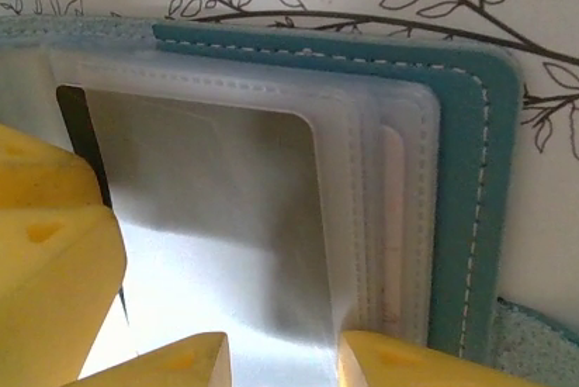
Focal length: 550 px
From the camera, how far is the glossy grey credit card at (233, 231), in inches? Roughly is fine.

4

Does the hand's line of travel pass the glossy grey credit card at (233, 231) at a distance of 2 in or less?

yes

